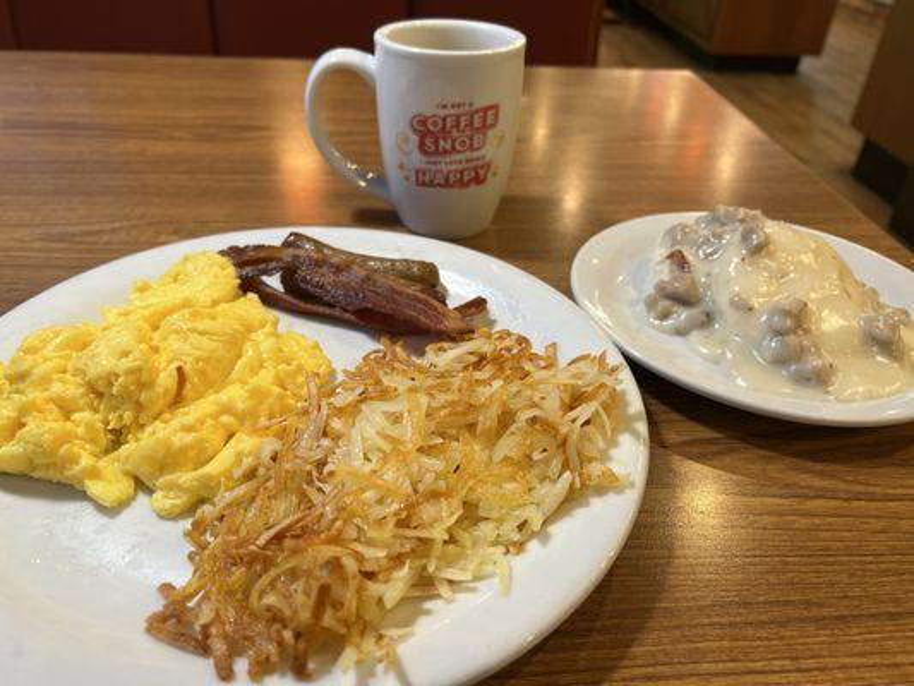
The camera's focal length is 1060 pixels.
**Question:** quick check: the bacon strip at <352, 288> or the mug handle closer to cam? Return JSON.
**Answer:** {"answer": "bacon strip"}

**Question:** the bacon strip at <352, 288> how wide
(Unit: inches) Return JSON.
**Answer:** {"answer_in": 1.2}

**Question:** What is the longest dimension of the rim of mug at <451, 54> (inches)? Return JSON.
**Answer:** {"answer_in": 3.0}

**Question:** In this image, is the mug handle narrower than 3 inches? Return JSON.
**Answer:** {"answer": true}

**Question:** I'd like the real length of the mug handle, please. (Unit: inches) Return JSON.
**Answer:** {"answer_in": 2.9}

